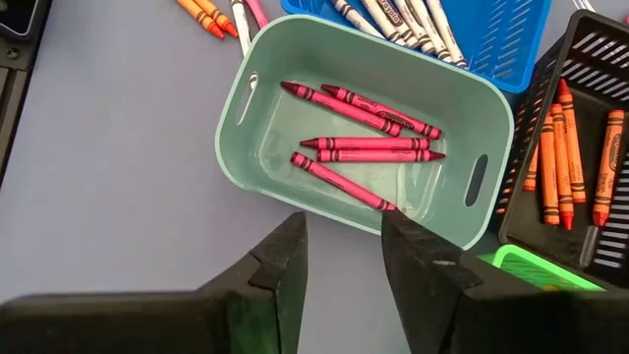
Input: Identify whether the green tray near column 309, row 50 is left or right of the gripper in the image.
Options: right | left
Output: left
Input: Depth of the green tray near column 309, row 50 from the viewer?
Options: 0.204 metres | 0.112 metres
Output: 0.204 metres
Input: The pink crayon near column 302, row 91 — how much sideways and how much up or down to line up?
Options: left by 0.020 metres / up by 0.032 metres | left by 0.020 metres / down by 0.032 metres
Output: left by 0.020 metres / up by 0.032 metres
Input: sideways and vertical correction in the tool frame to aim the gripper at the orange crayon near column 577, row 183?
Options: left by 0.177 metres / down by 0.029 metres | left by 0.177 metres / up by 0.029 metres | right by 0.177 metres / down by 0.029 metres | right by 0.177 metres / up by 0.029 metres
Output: right by 0.177 metres / down by 0.029 metres
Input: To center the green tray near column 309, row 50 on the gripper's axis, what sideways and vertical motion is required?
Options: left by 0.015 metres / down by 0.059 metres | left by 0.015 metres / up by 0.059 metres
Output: left by 0.015 metres / up by 0.059 metres
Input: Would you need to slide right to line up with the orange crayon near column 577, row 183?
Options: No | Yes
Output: Yes
